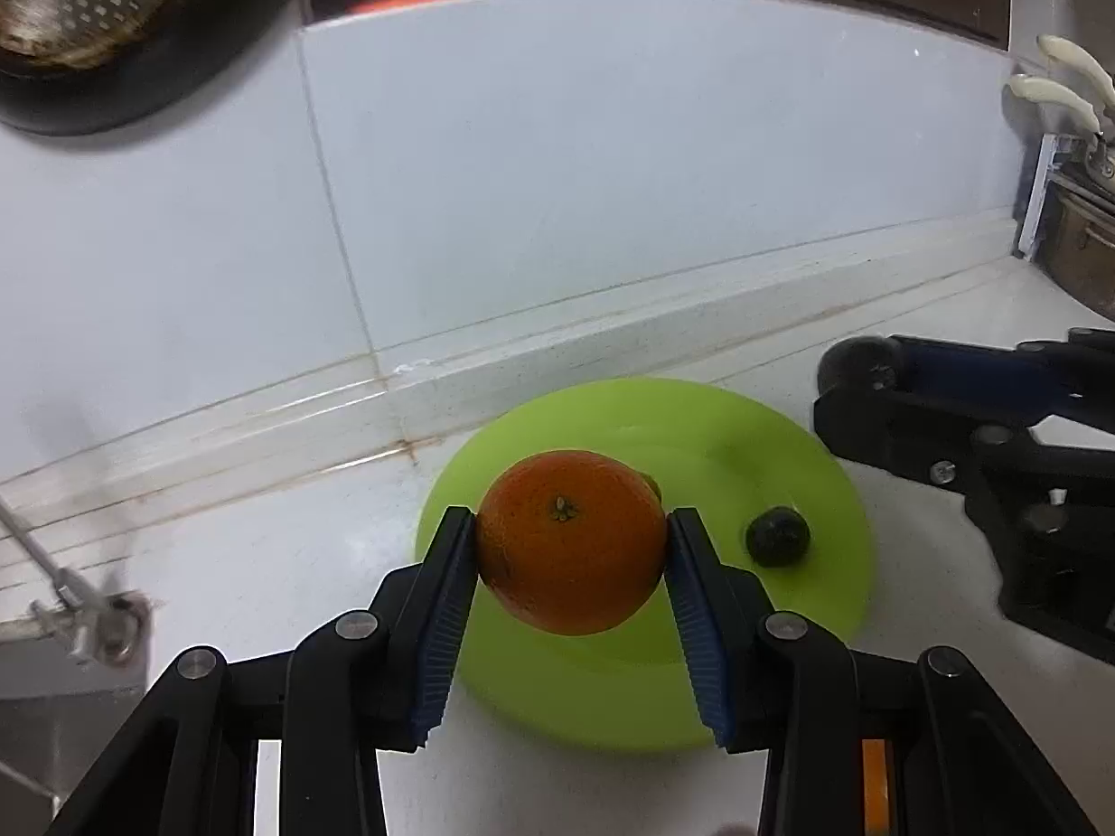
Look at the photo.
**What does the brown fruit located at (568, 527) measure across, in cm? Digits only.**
3.6

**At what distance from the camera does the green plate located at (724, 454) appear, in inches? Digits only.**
11.7

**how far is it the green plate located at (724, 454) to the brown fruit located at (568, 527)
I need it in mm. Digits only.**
220

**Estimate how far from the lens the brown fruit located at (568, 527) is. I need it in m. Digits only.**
0.095

